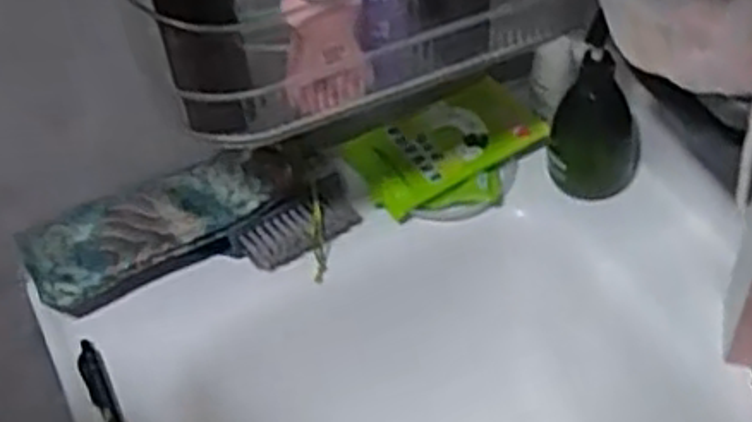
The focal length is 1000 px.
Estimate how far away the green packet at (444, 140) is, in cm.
79.2
